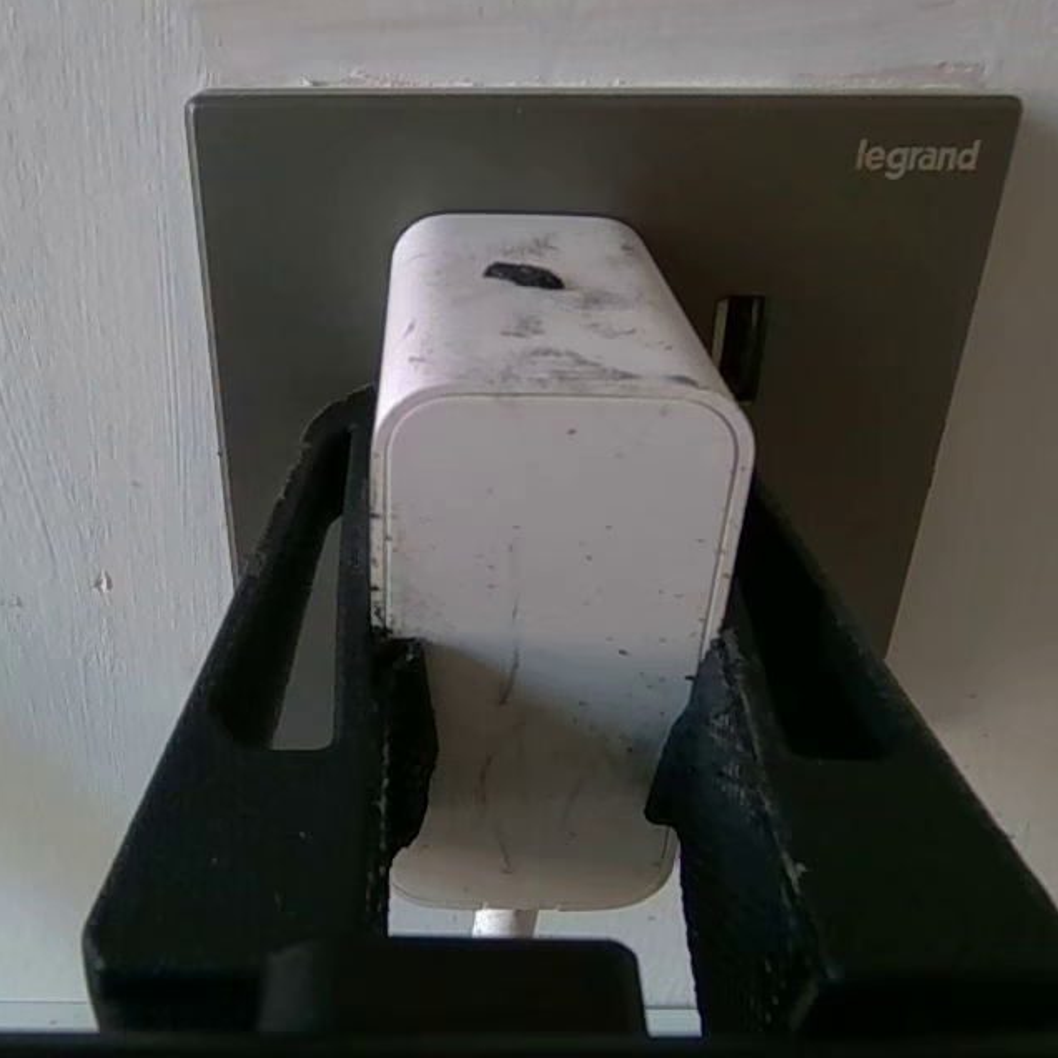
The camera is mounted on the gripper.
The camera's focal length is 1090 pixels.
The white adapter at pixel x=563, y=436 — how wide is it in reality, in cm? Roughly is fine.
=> I'd estimate 3 centimetres.
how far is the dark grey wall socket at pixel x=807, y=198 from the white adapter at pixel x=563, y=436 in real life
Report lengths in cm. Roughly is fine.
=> Around 5 centimetres.
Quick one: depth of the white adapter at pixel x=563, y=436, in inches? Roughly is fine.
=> 3 inches or so.
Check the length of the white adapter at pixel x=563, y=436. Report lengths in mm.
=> Probably 71 millimetres.
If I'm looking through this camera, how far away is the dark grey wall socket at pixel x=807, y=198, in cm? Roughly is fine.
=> About 12 centimetres from the camera.
